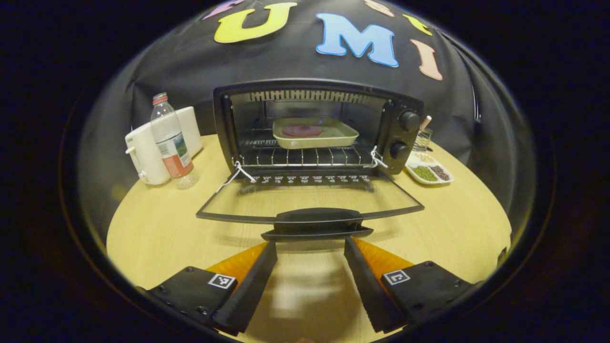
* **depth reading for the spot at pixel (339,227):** 0.142 m
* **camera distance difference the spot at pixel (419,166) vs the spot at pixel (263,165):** 0.046 m
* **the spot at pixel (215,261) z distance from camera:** 0.145 m
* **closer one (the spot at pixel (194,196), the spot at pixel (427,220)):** the spot at pixel (427,220)
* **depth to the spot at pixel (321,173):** 0.277 m
